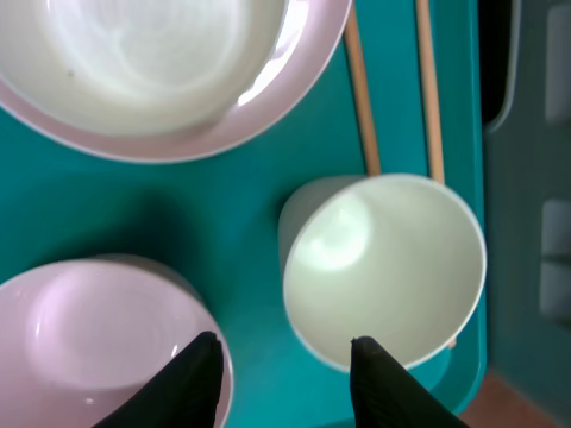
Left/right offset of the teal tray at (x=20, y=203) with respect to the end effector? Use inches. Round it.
5 in to the left, roughly.

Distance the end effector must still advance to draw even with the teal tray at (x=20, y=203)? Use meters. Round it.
Around 0.11 m to go.

